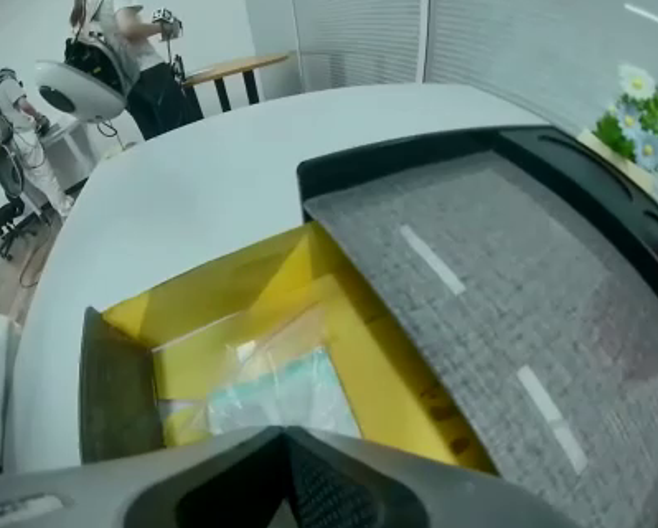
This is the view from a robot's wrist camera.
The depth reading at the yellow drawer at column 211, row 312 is 0.13 meters.
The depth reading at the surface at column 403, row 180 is 0.13 meters.
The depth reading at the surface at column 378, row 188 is 0.13 meters.
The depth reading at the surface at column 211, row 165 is 0.29 meters.
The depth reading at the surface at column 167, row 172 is 0.29 meters.
